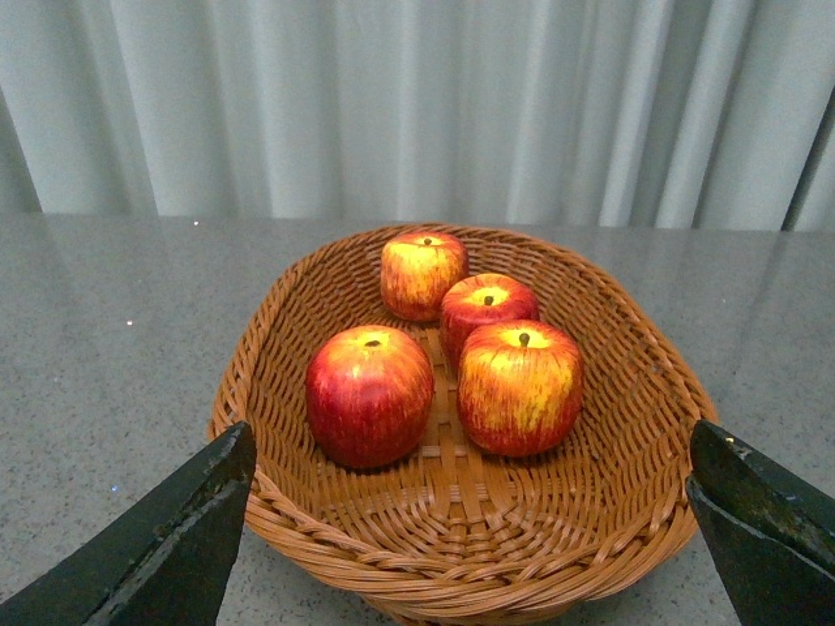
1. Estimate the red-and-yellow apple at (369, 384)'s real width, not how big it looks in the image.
64 millimetres
